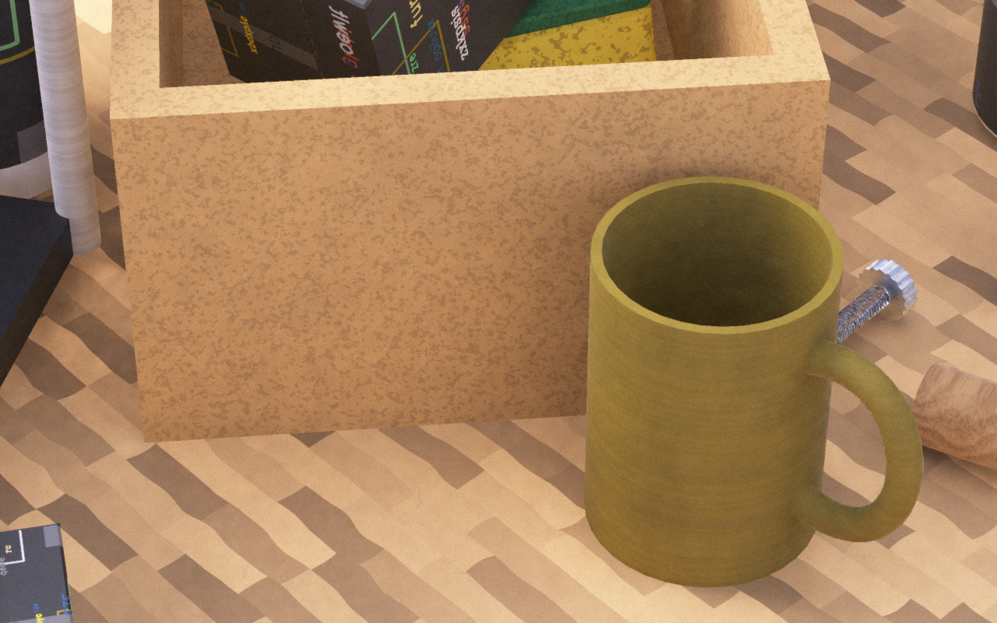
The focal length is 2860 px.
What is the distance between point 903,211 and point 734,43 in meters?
0.11

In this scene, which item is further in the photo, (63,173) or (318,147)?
(63,173)

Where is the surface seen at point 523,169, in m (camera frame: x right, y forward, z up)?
(0.007, 0.809, 0.040)

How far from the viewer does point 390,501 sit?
84.2 centimetres

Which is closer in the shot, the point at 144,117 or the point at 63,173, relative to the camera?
the point at 144,117

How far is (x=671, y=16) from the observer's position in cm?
101.3

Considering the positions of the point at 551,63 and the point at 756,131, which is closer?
the point at 756,131

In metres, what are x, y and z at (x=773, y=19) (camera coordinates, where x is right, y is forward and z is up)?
(0.079, 0.822, 0.084)

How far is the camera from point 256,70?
2.944 feet

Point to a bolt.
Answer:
[878,297]

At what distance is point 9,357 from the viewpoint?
88.5 centimetres

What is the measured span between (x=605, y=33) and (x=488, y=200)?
0.418 feet

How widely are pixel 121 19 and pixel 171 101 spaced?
4.4 centimetres

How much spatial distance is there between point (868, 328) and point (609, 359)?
0.488 feet

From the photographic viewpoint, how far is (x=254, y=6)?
0.86 meters

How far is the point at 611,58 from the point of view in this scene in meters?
0.93

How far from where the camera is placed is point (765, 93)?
80.0cm

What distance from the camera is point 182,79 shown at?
39.09 inches
